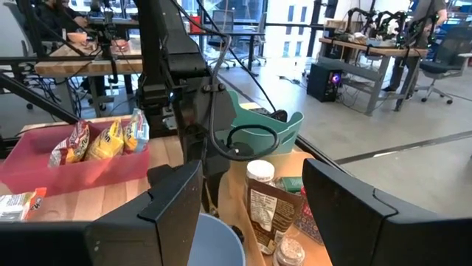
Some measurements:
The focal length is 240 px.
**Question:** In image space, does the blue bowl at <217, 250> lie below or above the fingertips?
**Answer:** In the image, the blue bowl at <217, 250> is below the fingertips.

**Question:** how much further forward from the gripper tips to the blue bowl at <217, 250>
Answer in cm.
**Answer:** It's 15.2 cm.

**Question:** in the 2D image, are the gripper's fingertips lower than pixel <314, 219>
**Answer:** No.

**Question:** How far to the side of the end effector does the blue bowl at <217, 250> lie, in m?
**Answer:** About 0.035 m to the left, I think.

